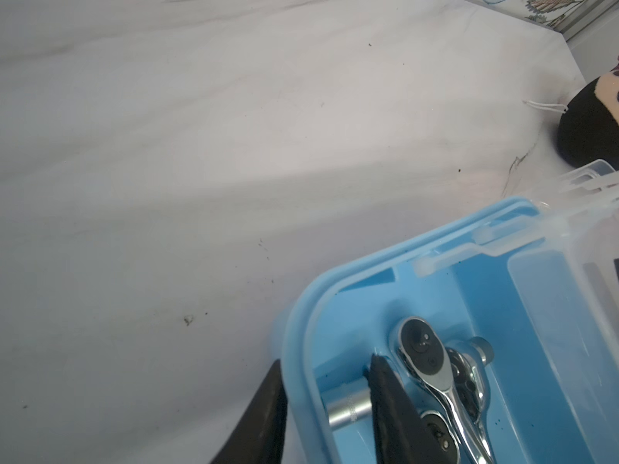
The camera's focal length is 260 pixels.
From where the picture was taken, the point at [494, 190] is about 23.3 cm away.
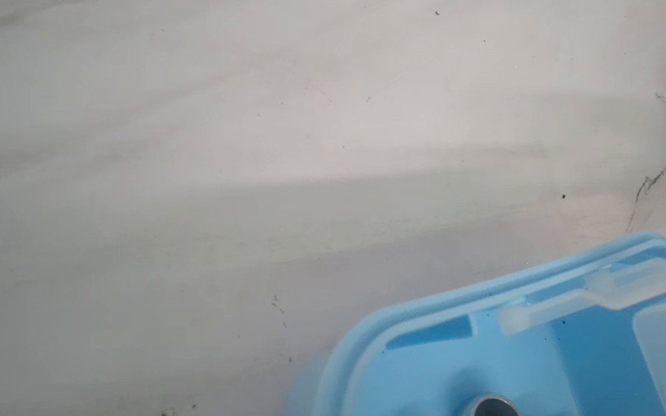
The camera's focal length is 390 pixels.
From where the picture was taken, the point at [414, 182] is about 19.3 cm away.
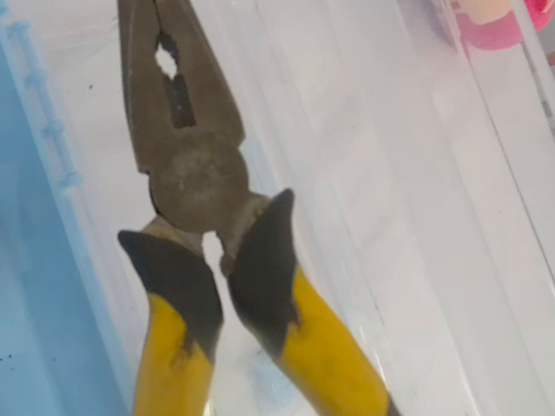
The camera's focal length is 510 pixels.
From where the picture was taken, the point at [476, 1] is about 33.4 cm away.
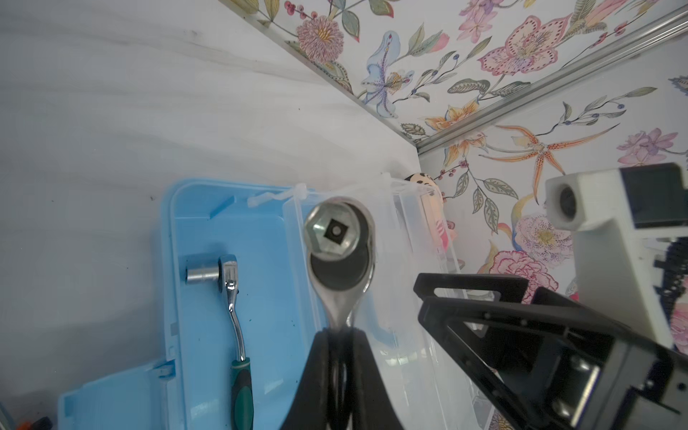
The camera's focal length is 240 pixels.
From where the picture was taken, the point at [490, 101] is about 63.8 cm away.
